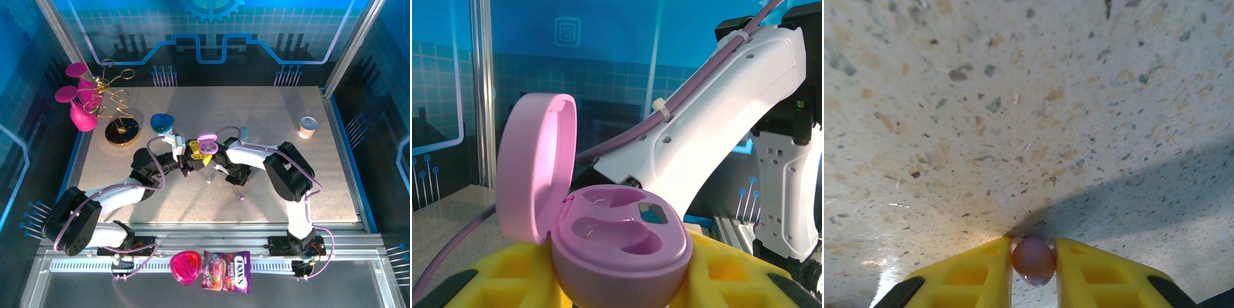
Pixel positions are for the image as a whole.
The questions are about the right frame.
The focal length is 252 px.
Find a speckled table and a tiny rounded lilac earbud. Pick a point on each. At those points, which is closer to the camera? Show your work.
Speckled table: at (1016, 97), depth ≈ 5.3 cm
Tiny rounded lilac earbud: at (1033, 261), depth ≈ 8.3 cm
Depths: 5.3 < 8.3
Closer to the camera: speckled table
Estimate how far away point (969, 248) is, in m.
0.09
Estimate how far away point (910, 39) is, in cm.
4.1
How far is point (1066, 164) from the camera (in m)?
0.07
